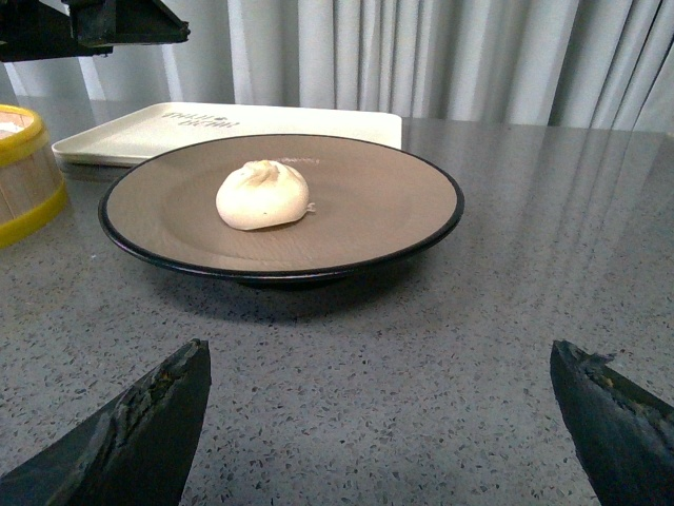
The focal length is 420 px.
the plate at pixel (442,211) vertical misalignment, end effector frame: down: 0.029 meters
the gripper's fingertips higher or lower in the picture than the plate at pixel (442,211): lower
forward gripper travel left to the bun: 0.160 meters
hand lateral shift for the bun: left: 0.054 meters
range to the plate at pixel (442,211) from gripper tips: 0.162 meters
